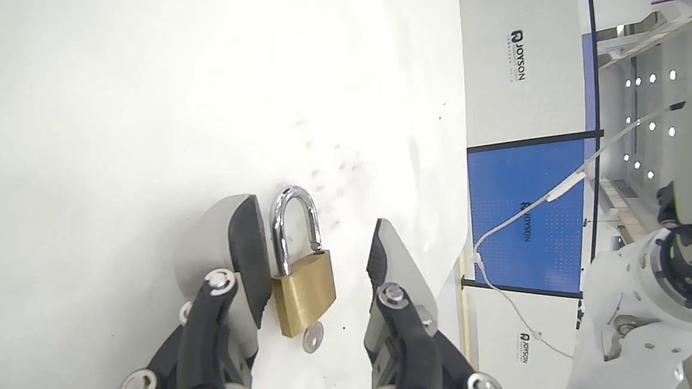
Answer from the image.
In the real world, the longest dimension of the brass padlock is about 2.9 inches.
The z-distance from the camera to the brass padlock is 5.8 inches.
